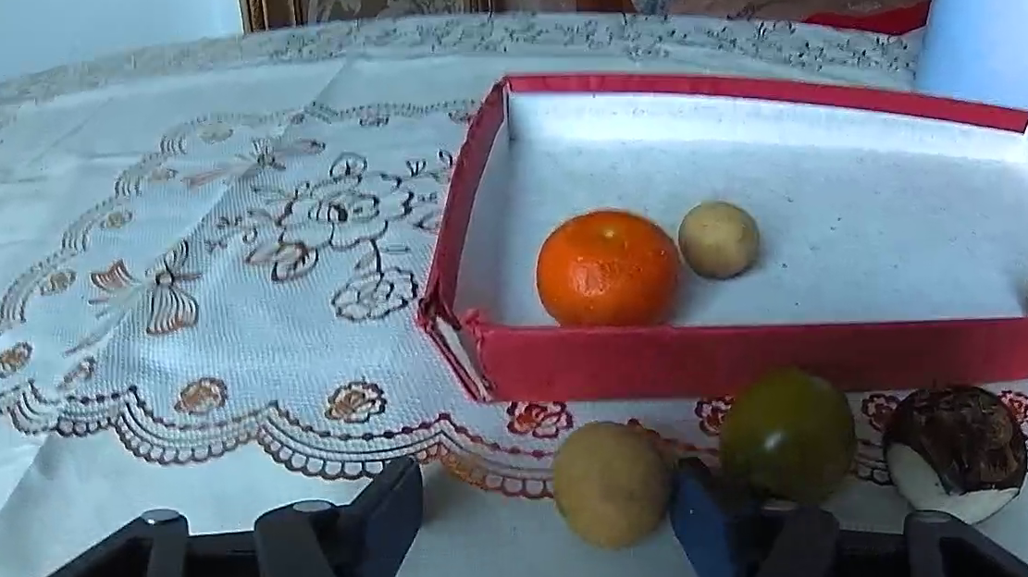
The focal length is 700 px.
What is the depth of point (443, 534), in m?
0.16
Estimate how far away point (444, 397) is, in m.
0.20
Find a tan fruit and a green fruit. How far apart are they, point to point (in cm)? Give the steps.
Tan fruit: at (612, 490), depth ≈ 14.4 cm
Green fruit: at (786, 440), depth ≈ 15.0 cm
Gap across the image ≈ 4.2 cm
Depth gap = 15.0 - 14.4 = 0.6 cm
Straight-line distance = √(gap across the image² + depth gap²) = √(4.2² + 0.6²) = 4.2 cm
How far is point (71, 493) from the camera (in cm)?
15.8
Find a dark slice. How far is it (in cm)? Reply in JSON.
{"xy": [951, 444], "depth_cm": 14.8}
